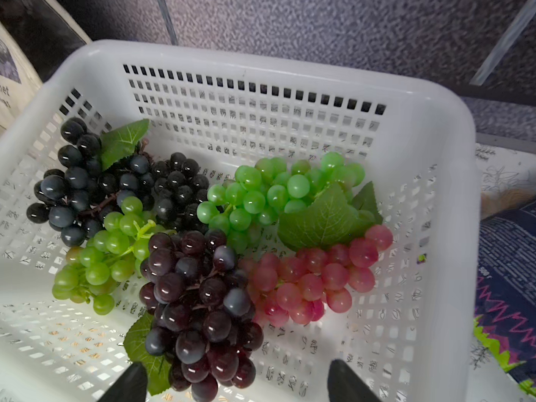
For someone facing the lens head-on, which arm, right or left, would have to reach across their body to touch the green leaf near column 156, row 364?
Left.
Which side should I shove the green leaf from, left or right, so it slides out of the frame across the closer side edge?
Right.
